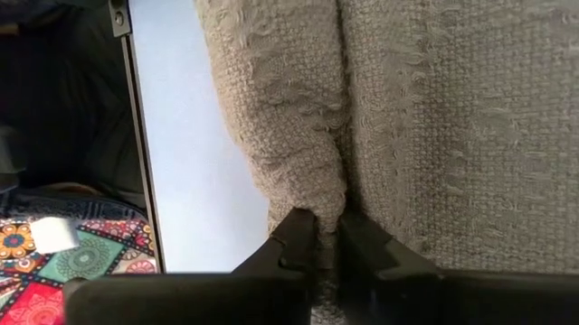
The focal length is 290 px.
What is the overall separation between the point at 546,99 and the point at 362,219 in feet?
0.203

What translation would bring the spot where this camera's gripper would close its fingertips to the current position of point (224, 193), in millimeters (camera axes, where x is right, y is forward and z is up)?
(-48, 60, 1)

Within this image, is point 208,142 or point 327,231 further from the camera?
point 208,142

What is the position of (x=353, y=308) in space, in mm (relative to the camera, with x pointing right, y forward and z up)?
(18, 81, -40)

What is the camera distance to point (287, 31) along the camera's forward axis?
0.293 ft

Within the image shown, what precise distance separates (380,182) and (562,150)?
0.166 ft

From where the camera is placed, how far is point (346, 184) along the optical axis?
0.101 metres

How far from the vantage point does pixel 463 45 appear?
9.1cm

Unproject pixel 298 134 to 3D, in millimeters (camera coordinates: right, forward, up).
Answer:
(3, 95, 9)

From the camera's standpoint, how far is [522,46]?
3.28 inches

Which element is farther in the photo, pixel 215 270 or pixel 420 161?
pixel 215 270

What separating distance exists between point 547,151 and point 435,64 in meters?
0.041

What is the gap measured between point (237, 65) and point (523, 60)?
0.275 feet

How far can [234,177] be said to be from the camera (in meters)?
0.163

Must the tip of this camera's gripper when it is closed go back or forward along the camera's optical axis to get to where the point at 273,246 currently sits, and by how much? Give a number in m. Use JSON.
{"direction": "back", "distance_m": 0.040}

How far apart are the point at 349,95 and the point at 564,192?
0.226 feet

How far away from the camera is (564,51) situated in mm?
78

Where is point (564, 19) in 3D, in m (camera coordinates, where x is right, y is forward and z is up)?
(0.073, 0.078, 0.039)

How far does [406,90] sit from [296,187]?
0.161ft

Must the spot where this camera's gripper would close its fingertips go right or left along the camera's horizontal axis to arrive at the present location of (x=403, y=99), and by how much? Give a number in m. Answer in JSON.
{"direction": "right", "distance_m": 0.028}

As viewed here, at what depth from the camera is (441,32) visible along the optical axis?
0.093 m

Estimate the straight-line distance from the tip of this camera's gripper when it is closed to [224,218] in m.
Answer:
0.081

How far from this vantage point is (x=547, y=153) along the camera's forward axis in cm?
8.4

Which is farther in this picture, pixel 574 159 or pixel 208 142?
pixel 208 142

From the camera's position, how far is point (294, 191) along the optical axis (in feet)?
0.306
